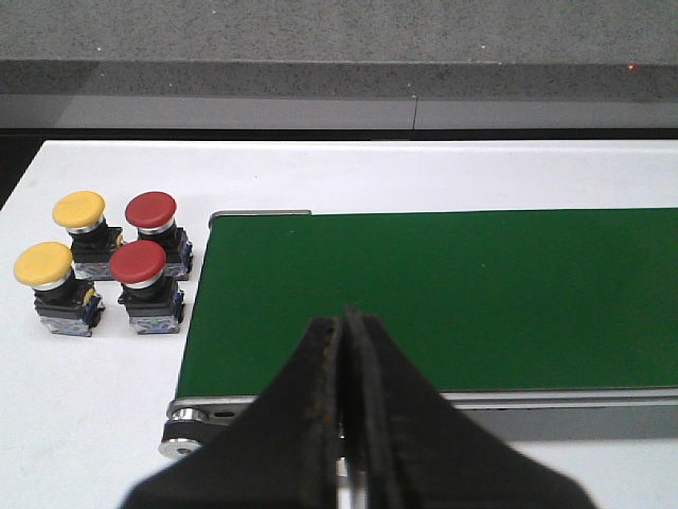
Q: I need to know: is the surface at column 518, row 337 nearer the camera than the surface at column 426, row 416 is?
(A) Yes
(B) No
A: B
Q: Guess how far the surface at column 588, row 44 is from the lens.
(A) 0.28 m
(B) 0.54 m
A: B
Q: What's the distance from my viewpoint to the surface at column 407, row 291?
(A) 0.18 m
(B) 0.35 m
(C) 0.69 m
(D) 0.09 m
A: B
